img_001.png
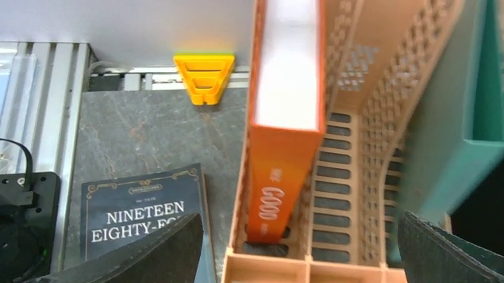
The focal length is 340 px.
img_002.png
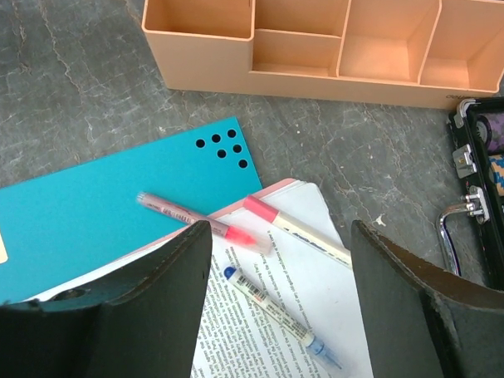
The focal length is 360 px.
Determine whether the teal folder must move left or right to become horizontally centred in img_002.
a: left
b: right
b
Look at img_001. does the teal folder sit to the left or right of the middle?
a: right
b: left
a
